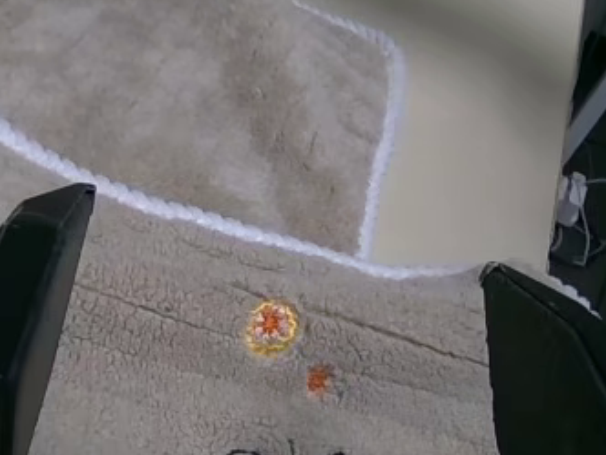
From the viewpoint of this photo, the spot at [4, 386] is 0.075m away.
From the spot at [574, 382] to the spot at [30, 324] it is 0.070m.
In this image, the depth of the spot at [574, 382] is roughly 0.098m.
